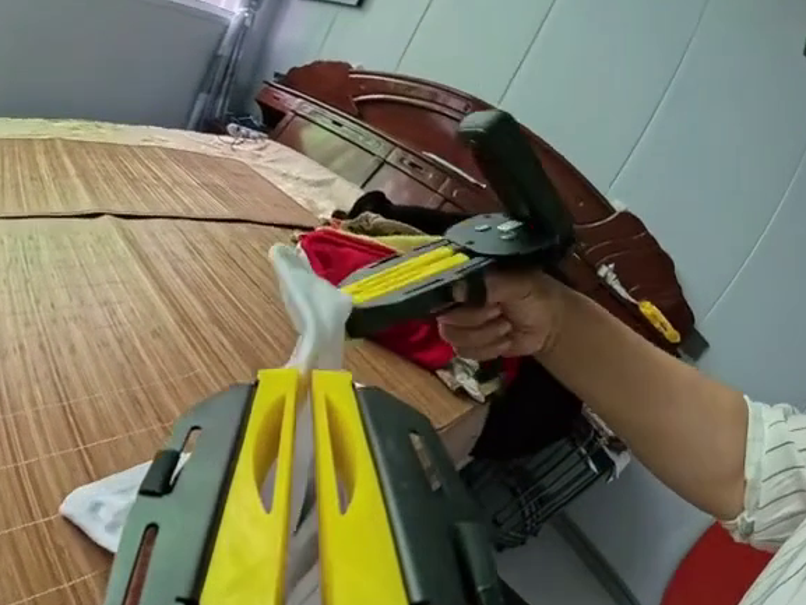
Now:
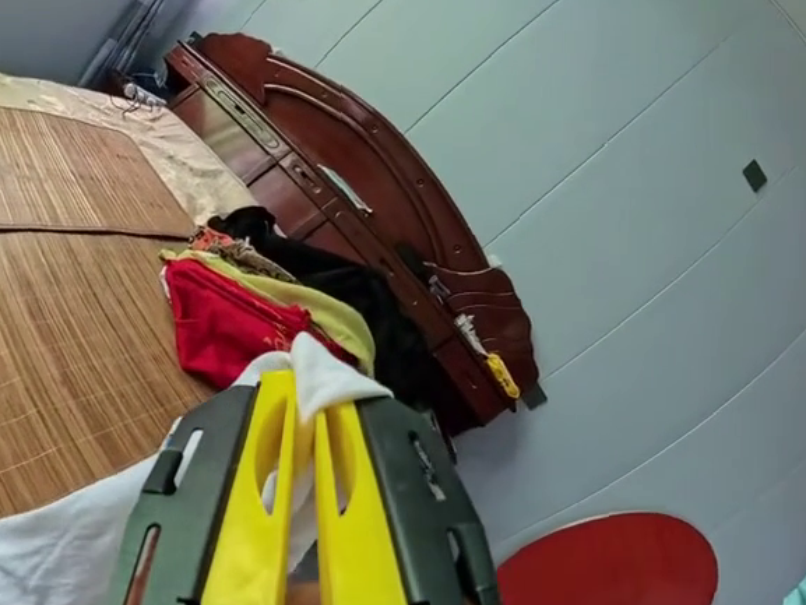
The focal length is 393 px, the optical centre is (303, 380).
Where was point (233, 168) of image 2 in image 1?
[344, 176]
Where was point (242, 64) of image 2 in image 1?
[328, 87]
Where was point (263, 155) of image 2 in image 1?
[369, 158]
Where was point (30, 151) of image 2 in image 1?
[154, 169]
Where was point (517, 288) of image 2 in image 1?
[648, 228]
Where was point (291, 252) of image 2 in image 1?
[419, 214]
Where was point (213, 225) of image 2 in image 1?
[337, 216]
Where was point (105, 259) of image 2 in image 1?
[241, 239]
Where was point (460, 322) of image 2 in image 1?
[602, 273]
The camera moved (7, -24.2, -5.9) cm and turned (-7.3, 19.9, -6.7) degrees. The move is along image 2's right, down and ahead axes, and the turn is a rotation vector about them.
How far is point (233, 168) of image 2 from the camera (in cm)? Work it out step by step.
Match in image 1: (344, 176)
Lens distortion: too large to triangulate
Depth by eye ≈ 177.3 cm
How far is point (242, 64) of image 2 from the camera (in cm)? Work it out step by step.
Match in image 1: (328, 87)
Lens distortion: too large to triangulate
Depth by eye ≈ 181.2 cm
